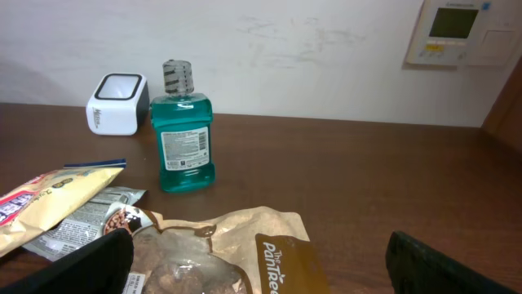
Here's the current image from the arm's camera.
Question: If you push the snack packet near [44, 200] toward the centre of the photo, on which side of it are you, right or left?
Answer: left

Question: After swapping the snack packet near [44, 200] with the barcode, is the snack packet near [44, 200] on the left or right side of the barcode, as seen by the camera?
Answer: right

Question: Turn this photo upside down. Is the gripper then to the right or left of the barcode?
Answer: left

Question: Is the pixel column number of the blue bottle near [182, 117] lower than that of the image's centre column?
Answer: yes

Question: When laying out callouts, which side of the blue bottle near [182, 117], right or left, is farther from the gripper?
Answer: left

